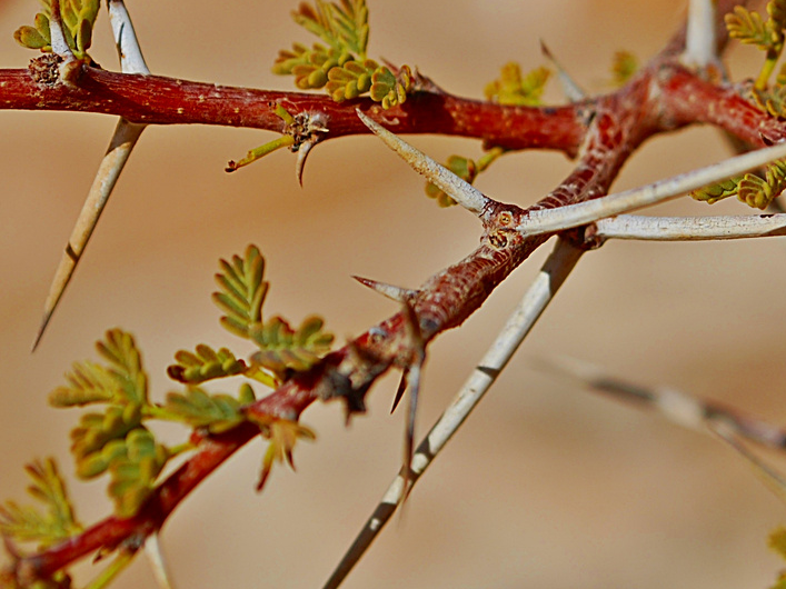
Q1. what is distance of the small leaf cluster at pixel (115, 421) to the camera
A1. 131 millimeters.

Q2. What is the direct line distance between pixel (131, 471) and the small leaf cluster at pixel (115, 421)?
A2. 4 millimeters.

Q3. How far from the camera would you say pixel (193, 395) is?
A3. 130 millimeters.

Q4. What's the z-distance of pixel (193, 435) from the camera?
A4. 133 millimeters.

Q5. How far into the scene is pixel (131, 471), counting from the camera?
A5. 129 millimeters.

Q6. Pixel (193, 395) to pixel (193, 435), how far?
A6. 5 millimeters.

